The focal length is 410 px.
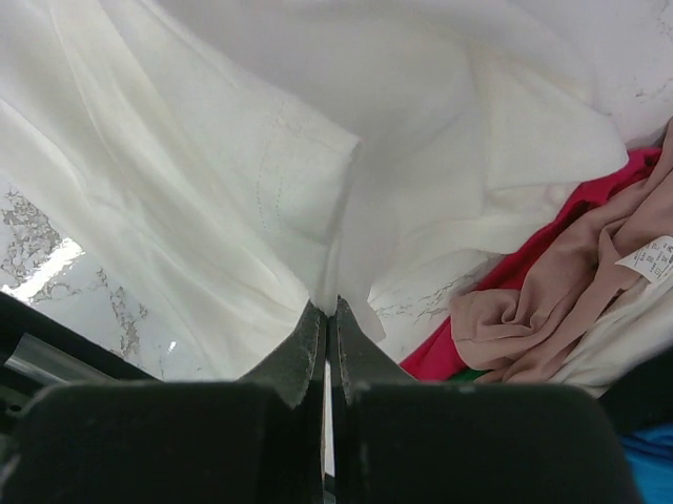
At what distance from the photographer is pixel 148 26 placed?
0.530 feet

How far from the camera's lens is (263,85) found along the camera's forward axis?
176 mm

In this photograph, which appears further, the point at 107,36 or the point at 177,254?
the point at 177,254

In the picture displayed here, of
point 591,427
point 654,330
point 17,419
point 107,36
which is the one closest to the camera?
point 591,427

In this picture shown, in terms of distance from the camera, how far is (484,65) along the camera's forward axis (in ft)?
0.64

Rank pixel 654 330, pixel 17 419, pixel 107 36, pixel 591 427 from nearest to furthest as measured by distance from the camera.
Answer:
pixel 591 427 < pixel 107 36 < pixel 654 330 < pixel 17 419

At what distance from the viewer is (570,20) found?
18.7 cm

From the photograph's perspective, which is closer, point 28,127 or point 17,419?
point 28,127

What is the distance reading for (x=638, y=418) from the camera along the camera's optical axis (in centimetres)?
19.5

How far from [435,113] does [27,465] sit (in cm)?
20.7

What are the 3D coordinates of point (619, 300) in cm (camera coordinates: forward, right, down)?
(21.5, 15.1, 2.5)

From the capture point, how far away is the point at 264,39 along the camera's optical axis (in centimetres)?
17.3

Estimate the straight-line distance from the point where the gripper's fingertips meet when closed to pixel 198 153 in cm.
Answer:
9.7

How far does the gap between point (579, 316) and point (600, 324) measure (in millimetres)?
14

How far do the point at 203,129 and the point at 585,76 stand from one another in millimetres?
185

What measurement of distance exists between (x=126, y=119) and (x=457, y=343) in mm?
215

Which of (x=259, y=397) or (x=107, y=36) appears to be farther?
(x=107, y=36)

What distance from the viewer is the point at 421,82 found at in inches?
7.67

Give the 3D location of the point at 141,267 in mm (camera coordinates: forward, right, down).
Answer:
(221, -105, 8)

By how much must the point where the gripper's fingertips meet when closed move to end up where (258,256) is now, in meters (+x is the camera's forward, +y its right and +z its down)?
(0.072, -0.039, -0.019)

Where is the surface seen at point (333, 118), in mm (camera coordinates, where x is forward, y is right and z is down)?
(196, 0, -64)

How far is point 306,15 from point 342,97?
0.04m

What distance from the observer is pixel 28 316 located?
0.23 meters

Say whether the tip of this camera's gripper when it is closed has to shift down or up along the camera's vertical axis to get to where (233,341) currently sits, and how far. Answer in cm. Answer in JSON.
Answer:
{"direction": "down", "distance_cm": 3.5}

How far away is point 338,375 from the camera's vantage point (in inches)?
3.29

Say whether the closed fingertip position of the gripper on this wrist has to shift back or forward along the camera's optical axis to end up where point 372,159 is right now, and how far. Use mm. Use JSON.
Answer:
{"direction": "forward", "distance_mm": 63}

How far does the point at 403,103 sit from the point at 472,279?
0.12 meters
